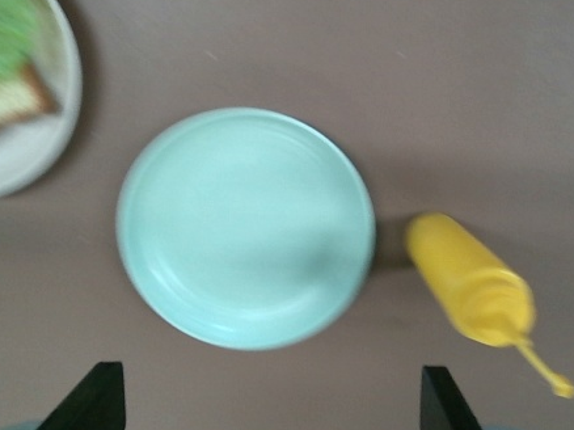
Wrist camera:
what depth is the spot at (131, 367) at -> About 46.7 cm.
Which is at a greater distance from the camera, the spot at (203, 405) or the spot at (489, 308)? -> The spot at (203, 405).
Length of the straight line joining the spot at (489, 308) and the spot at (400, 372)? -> About 20.7 cm.
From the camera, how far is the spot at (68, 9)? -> About 38.6 cm.
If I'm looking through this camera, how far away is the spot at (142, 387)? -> About 47.2 cm.
